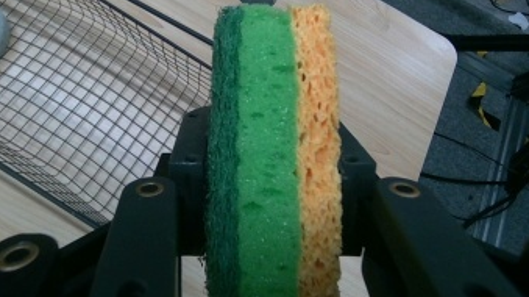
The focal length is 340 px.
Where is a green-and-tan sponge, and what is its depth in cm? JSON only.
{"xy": [273, 218], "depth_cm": 6.4}
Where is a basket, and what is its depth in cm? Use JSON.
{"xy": [69, 114], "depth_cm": 31.6}
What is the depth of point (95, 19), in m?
0.353
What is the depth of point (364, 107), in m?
0.364
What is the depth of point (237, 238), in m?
0.063
